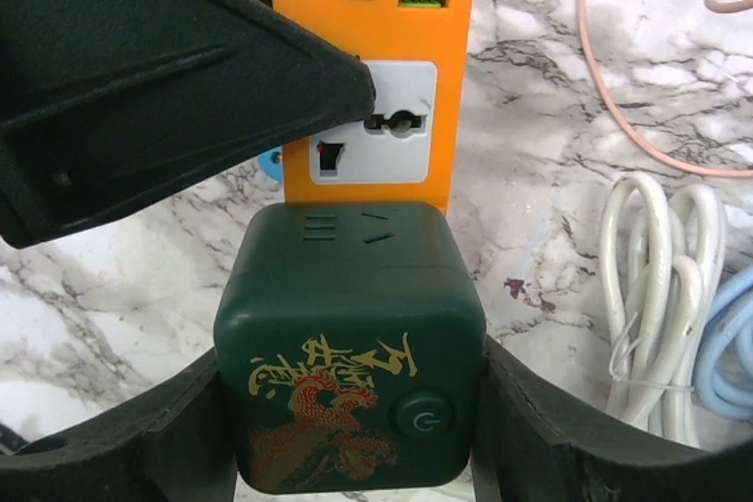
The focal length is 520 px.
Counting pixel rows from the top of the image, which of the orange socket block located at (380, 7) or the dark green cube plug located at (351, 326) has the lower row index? The orange socket block
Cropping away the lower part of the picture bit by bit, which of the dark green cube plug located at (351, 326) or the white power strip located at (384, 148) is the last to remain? The white power strip
